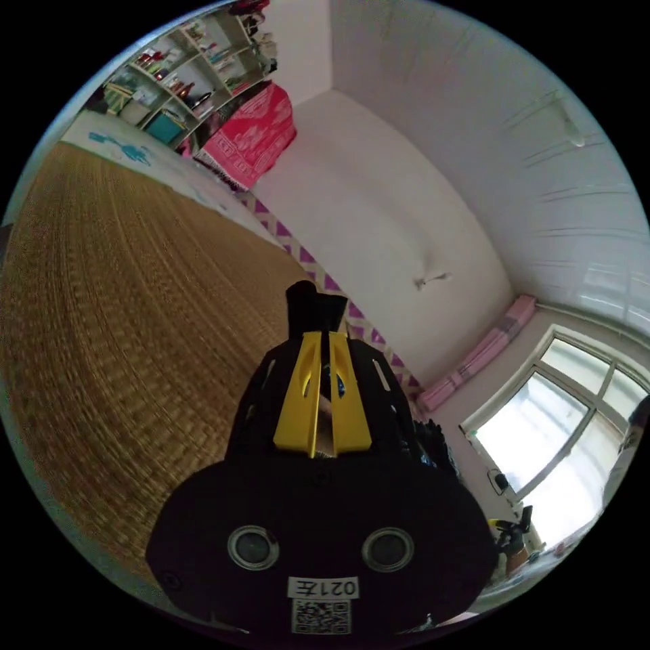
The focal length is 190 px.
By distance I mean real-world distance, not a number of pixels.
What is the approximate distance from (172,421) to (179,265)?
0.454 meters

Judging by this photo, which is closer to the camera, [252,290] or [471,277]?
[252,290]

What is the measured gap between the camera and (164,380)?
23.5 centimetres

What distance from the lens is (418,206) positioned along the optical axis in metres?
2.205

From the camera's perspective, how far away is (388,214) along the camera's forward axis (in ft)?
7.577

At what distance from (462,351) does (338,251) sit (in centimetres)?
273.6

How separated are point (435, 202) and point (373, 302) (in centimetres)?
182.8

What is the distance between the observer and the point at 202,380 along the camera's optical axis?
0.306 m

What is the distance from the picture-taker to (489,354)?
2350mm

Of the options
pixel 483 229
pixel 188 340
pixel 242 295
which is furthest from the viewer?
pixel 483 229

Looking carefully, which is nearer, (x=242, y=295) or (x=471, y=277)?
(x=242, y=295)

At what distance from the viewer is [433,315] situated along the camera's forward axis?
9.118 ft

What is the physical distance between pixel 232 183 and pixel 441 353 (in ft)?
13.580

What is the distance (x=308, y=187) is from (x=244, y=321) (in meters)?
2.599

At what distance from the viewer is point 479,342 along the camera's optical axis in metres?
2.820

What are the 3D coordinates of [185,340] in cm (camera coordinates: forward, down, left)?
(32.5, 1.6, 29.1)

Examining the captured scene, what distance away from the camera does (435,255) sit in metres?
2.452

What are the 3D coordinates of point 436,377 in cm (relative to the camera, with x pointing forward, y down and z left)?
(310.8, 82.6, -198.0)

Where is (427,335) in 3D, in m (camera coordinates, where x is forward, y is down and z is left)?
(2.894, 0.051, -1.635)

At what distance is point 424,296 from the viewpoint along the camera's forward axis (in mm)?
2698

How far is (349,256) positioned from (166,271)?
2479mm

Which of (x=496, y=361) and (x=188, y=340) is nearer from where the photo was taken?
(x=188, y=340)

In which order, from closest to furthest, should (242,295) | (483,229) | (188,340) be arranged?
(188,340), (242,295), (483,229)
